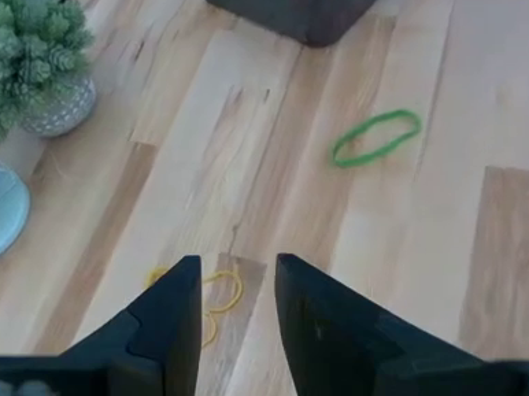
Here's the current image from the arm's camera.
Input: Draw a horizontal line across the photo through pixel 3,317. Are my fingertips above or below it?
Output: above
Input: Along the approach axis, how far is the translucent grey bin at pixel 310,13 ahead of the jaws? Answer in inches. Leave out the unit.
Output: 12.8
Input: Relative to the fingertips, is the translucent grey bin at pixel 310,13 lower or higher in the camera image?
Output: higher
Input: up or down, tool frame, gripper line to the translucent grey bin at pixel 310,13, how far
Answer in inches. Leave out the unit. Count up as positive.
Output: +3.0
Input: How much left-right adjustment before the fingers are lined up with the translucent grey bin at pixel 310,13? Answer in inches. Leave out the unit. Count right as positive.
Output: +3.3
